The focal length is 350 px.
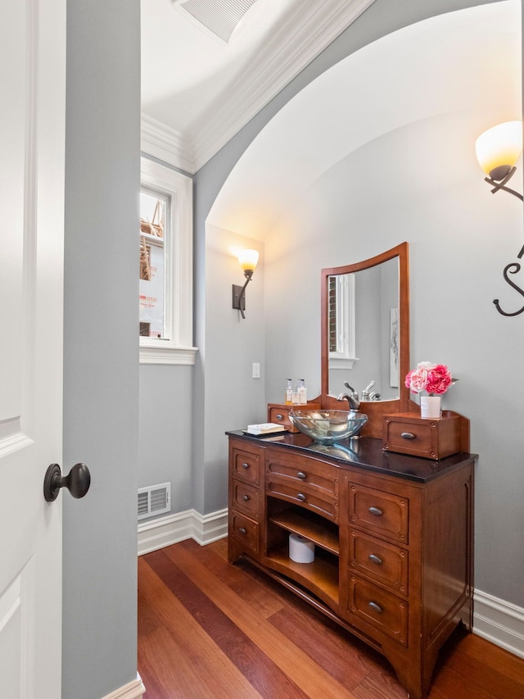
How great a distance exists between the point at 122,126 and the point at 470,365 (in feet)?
5.57

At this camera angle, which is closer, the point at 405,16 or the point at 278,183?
the point at 405,16

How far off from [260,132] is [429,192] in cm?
103

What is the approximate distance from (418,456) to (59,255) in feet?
4.93

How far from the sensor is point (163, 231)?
2609mm

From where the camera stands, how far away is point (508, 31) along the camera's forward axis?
1282 mm

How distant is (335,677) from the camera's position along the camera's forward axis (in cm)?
134

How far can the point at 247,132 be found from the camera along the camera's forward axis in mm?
2182

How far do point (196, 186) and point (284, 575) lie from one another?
263 centimetres

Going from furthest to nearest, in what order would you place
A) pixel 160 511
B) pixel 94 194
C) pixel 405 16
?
1. pixel 160 511
2. pixel 405 16
3. pixel 94 194

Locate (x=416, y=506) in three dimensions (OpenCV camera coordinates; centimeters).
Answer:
(55, 56, 125)

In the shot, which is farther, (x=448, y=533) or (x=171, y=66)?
(x=171, y=66)

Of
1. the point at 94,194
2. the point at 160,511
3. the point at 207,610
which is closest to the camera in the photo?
the point at 94,194

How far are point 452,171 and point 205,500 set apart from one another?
2439 mm

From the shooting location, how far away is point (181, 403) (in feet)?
8.34

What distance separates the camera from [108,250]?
42.5 inches

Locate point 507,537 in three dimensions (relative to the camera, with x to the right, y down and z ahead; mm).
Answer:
(1053, 809, 1506)

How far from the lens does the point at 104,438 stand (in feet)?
3.48

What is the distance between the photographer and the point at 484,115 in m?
1.61

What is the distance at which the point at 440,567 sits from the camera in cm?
135

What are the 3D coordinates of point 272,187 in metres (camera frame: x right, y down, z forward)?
(0.07, -1.14, 2.46)

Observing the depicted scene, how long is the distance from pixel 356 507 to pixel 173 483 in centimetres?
147
